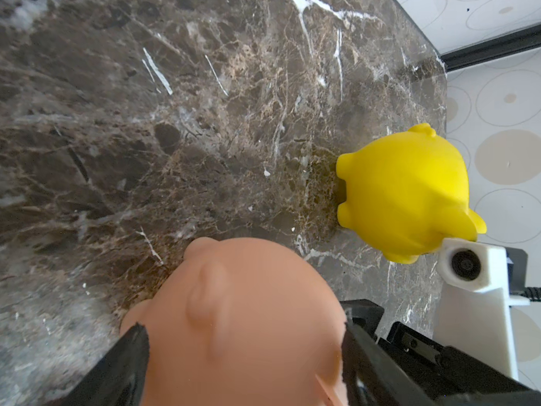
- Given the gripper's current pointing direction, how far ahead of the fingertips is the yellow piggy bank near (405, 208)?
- about 13.0cm
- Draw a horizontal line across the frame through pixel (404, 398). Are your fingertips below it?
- no
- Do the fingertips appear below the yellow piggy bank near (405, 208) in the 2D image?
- yes
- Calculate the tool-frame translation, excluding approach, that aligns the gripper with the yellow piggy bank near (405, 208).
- 13.9cm to the right, 2.3cm down
